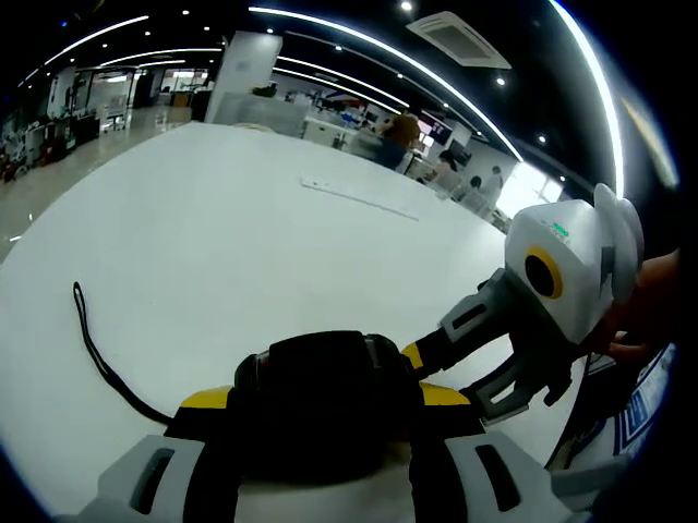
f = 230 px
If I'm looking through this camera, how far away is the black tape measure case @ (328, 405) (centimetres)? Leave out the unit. 6.8
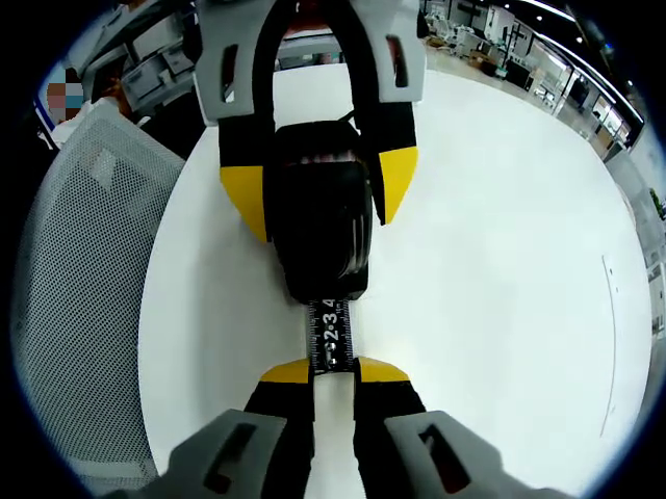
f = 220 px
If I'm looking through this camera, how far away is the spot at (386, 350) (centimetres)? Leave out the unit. 12.6
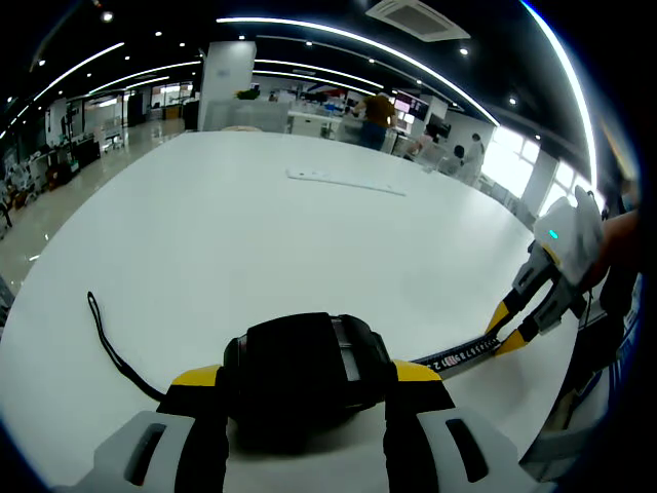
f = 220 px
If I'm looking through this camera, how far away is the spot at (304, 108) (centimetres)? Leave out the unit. 432.1
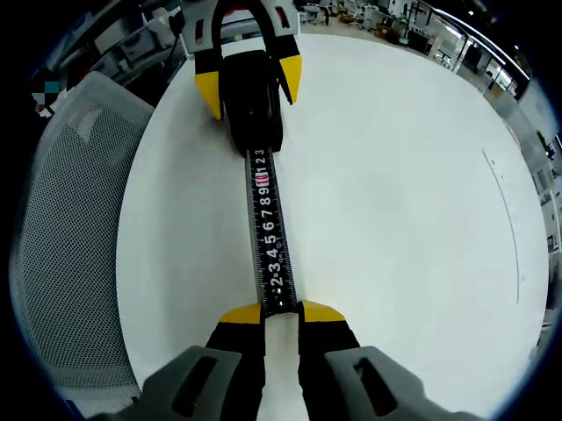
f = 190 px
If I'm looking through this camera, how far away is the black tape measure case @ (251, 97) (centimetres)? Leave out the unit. 12.1
